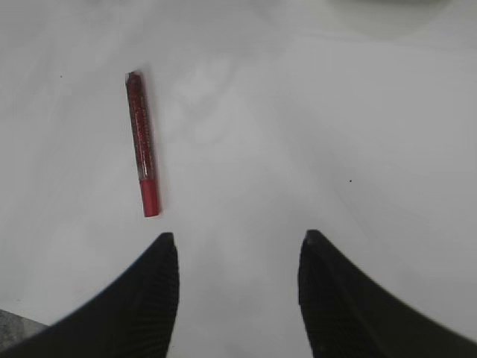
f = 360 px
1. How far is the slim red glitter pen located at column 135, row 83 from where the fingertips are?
24 centimetres
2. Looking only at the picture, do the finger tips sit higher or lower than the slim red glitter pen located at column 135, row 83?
lower
